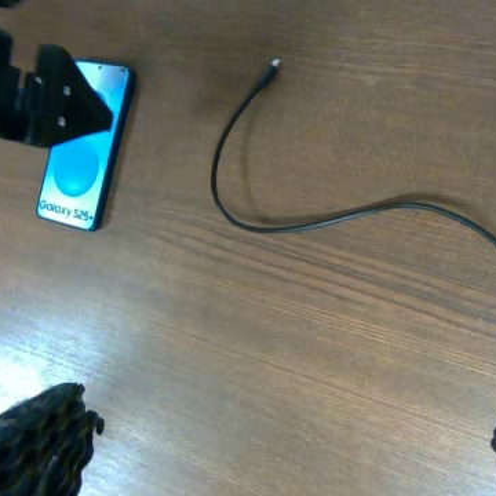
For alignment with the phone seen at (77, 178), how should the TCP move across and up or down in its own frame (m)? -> Left by 0.216 m; down by 0.046 m.
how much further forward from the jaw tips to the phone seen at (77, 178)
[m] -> 0.340 m.
